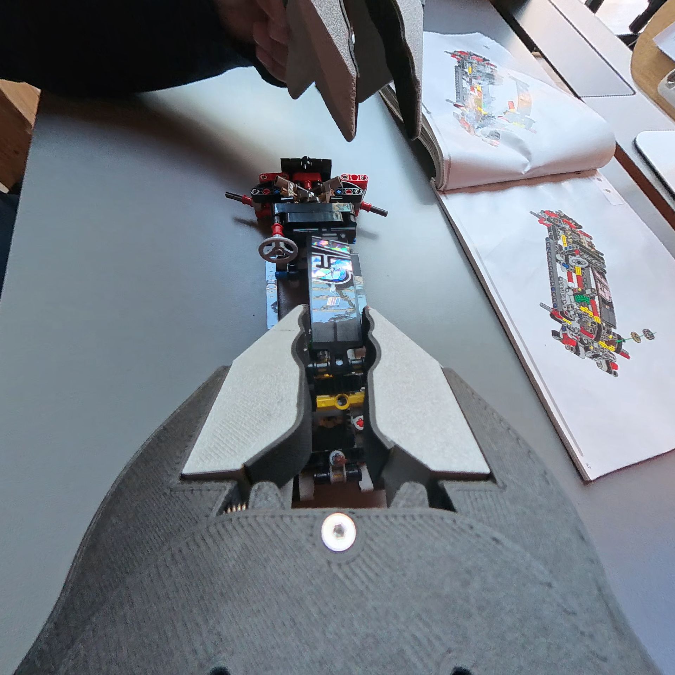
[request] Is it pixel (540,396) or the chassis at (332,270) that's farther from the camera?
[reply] Pixel (540,396).
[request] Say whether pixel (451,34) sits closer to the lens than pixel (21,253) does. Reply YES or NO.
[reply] NO.
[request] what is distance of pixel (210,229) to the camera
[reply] 23.1 cm.
